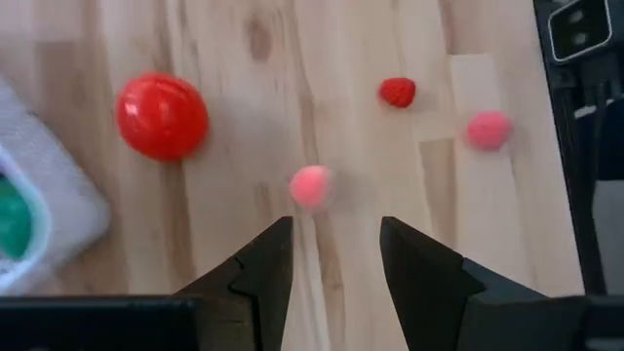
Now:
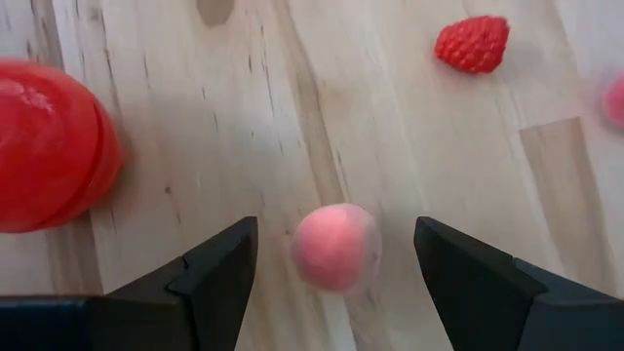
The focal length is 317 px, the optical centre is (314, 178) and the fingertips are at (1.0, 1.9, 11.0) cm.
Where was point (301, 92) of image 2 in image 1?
[303, 106]
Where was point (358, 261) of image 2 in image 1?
[324, 195]
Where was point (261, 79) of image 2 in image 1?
[281, 96]
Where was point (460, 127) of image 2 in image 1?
[387, 135]
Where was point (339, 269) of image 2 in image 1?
[315, 198]
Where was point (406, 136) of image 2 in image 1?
[357, 136]
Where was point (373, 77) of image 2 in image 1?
[344, 102]
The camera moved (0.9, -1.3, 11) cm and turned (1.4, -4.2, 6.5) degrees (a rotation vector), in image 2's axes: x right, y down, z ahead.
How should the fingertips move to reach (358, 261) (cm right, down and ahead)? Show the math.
Match in image 1: (324, 195)
Lens distortion: small
Corrected for the turn = (324, 195) rotated by (-1.4, 4.2, -6.5) degrees = (350, 200)
Parallax in y = 200 - 261 = -61 px
Pixels from centre = 200 - 178 = 22 px
Depth = (focal length * move down - pixels from centre * move ahead) / parallax = (317 * (-1.3) - 22 * 11) / (-61) = (-412.1 - 242) / (-61) = -654.1 / (-61) = 10.7 cm
Right of the camera = (x - centre x) * depth / focal length = (358 - 314) * 10.7 / 317 = 1.5 cm
Down from the camera = (y - centre y) * depth / focal length = (261 - 178) * 10.7 / 317 = 2.8 cm
From the fingertips = (right, down, depth) - fingertips = (1.5, 2.8, 10.7) - (1.0, 1.9, 11.0) = (0.5, 0.9, -0.3) cm
Between the fingers? yes
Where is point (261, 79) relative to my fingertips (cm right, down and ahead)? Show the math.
Match in image 1: (281, 96)
Lens distortion: small
Corrected for the turn = (281, 96) rotated by (-1.4, 4.2, -6.5) degrees = (296, 108)
Parallax in x = 296 - 261 = 35 px
Pixels from centre = 296 - 314 = -18 px
Depth = (focal length * move right - pixels from centre * move ahead) / parallax = (317 * 0.9 - (-18) * 11) / 35 = (285.3 - (-198)) / 35 = 483.3 / 35 = 13.8 cm
Right of the camera = (x - centre x) * depth / focal length = (261 - 314) * 13.8 / 317 = -2.3 cm
Down from the camera = (y - centre y) * depth / focal length = (79 - 178) * 13.8 / 317 = -4.3 cm
From the fingertips = (right, down, depth) - fingertips = (-2.3, -4.3, 13.8) - (1.0, 1.9, 11.0) = (-3.3, -6.2, 2.8) cm
Between the fingers? no
